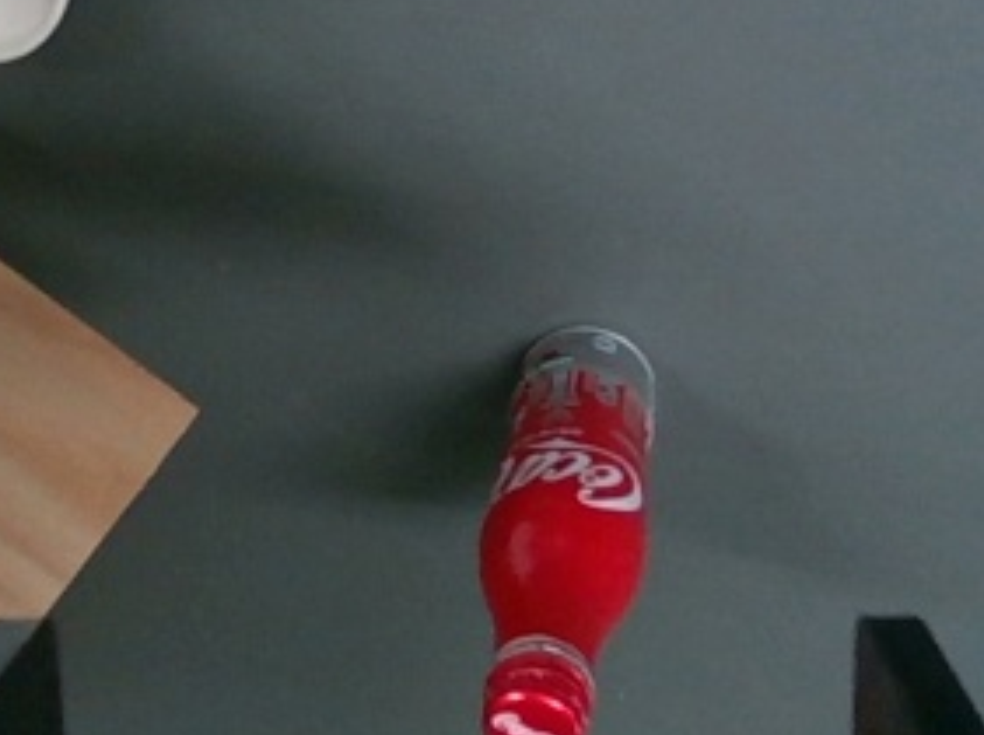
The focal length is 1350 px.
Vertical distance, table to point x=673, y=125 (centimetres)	0.0
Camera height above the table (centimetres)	46.3
